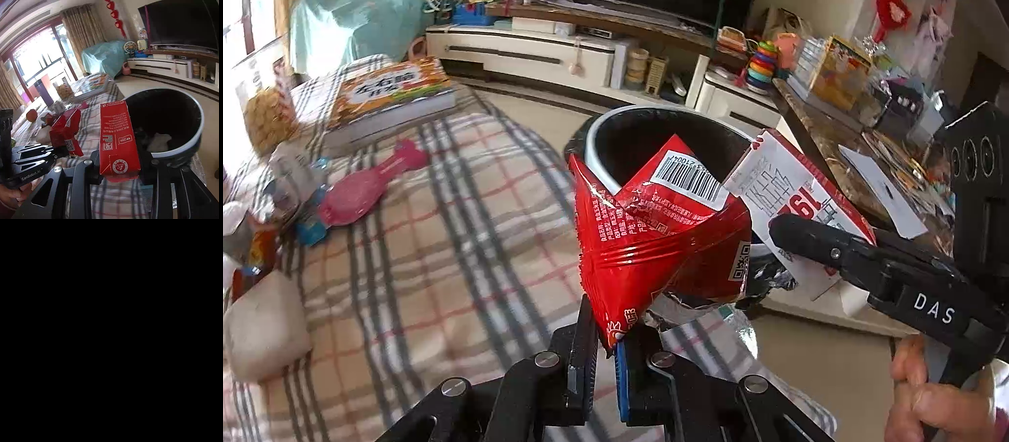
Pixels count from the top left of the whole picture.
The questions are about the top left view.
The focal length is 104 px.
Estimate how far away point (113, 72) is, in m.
1.778
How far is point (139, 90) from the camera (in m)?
0.282
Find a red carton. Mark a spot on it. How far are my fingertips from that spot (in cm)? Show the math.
Where the fingertips would meet: at (120, 144), depth: about 12.9 cm
Red carton: at (117, 134), depth: about 9.2 cm
Forward = object depth - fingertip depth = 9.2 - 12.9 = -3.7 cm
Right of the fingertips: about -0.3 cm
Down from the fingertips: about -1.9 cm
Straight-line distance = sqrt(forward^2 + right^2 + down^2) = sqrt((-3.7)^2 + (-0.3)^2 + (-1.9)^2) = 4.2 cm
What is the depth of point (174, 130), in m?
0.288
